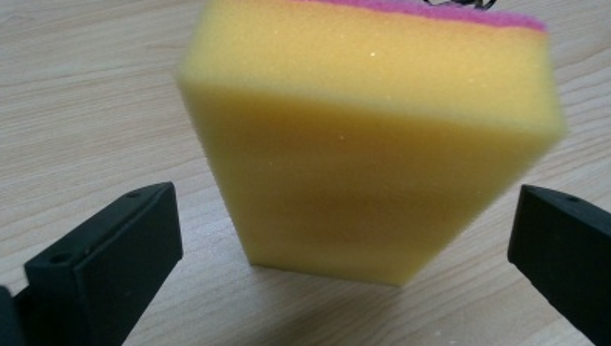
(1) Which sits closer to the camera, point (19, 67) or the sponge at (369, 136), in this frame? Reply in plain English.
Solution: The sponge at (369, 136), I think.
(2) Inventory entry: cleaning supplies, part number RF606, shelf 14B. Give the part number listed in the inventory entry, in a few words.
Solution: Part number RF606
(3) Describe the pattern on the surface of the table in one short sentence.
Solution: The table has a light wood-grain pattern with fine streaks.
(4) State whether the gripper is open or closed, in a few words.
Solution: The gripper is open.
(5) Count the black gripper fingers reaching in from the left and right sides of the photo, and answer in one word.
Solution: Two
